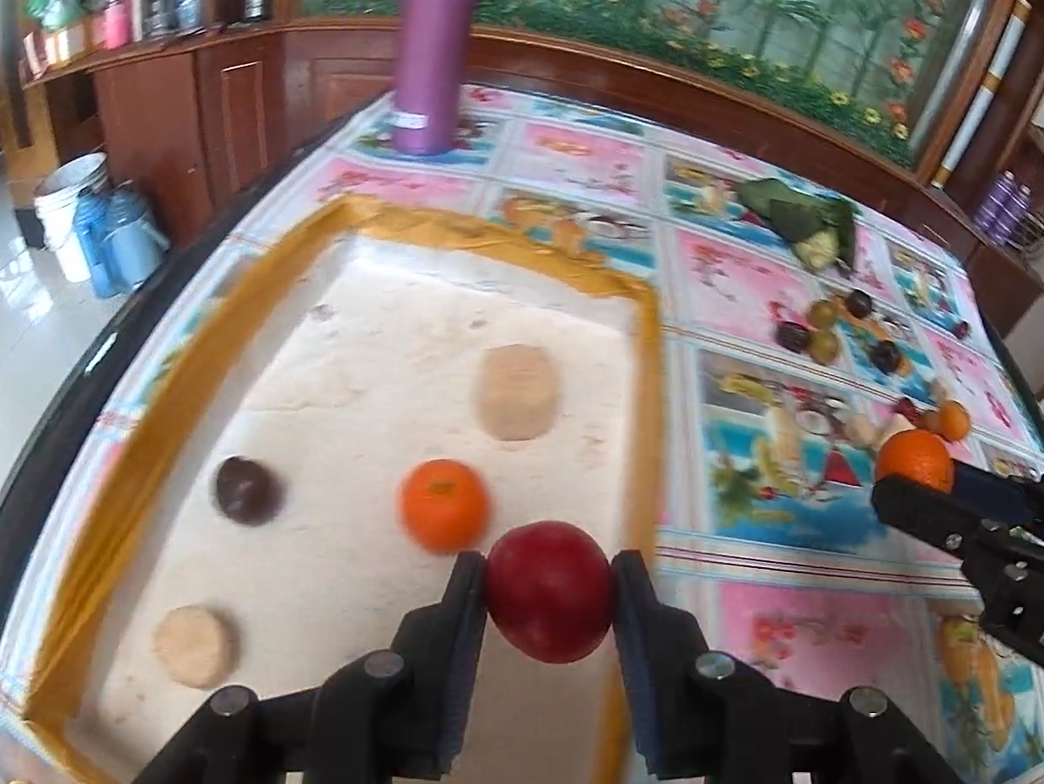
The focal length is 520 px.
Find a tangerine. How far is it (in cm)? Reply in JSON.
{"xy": [443, 500], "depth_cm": 17.9}
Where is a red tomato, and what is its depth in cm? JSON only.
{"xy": [546, 583], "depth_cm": 10.3}
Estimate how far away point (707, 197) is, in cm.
45.7
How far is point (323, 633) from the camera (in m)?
0.164
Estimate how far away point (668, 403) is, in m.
0.271
